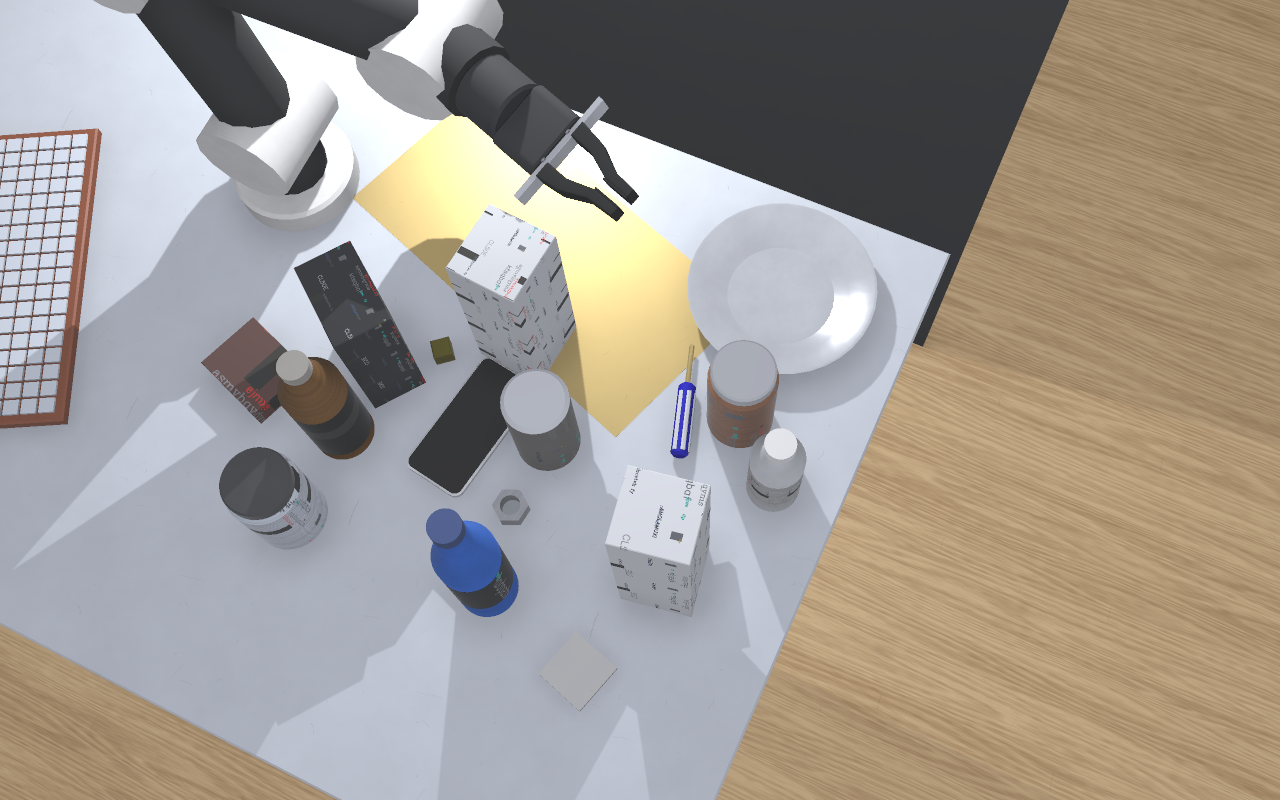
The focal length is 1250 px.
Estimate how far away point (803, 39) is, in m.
1.603
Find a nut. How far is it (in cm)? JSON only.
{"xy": [507, 497], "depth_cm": 125.6}
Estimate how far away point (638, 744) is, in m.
1.177
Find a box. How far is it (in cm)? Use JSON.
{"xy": [659, 539], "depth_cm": 102.2}
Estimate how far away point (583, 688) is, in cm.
119.2
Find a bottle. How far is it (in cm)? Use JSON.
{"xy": [324, 405], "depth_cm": 117.0}
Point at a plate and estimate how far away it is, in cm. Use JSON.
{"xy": [783, 285], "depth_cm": 133.4}
